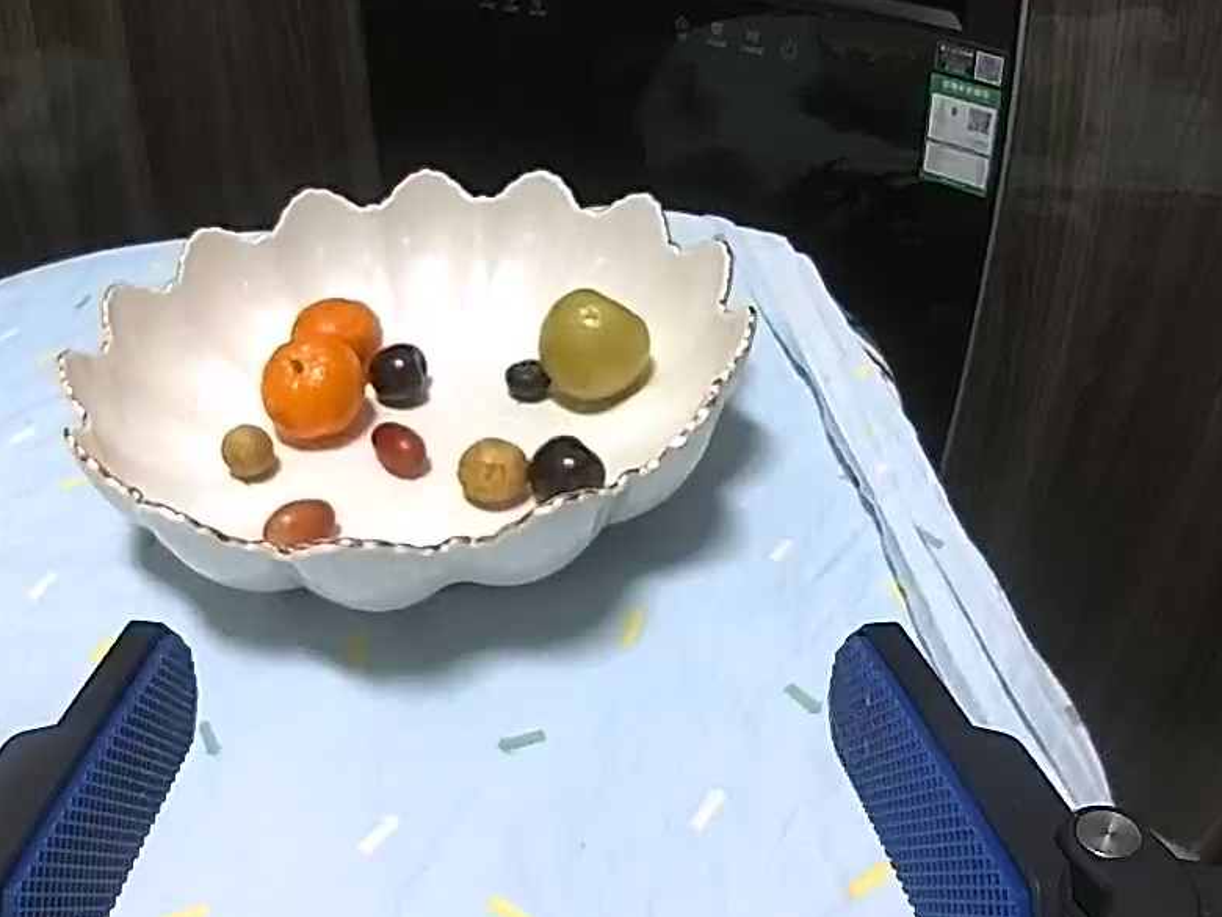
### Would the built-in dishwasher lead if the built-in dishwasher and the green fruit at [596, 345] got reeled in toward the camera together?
no

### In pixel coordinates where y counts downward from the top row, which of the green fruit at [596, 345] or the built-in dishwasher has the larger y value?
the green fruit

